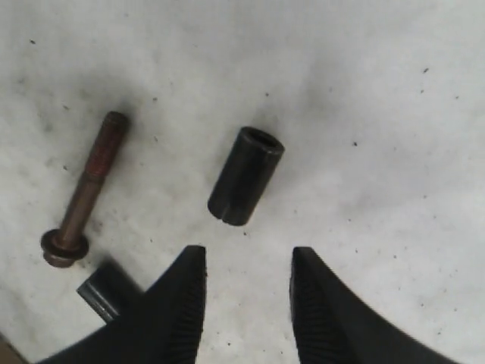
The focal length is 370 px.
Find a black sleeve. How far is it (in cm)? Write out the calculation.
Pixel: (246, 176)
Edge pixels: (222, 220), (266, 133)
Apparent span = sqrt((266 - 222)^2 + (220 - 133)^2) = 97 px
Real span: about 3.7 cm
Distance = focal length * real span / apparent span = 370 * 3.7 / 97 = 14.1 cm
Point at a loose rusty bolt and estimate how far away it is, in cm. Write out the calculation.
Pixel: (83, 189)
Edge pixels: (53, 266), (129, 121)
Apparent span = sqrt((129 - 53)^2 + (266 - 121)^2) = 164 px
Real span: about 7.4 cm
Distance = focal length * real span / apparent span = 370 * 7.4 / 164 = 16.7 cm
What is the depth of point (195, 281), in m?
0.107
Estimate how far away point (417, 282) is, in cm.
14.8
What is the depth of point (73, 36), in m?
0.151
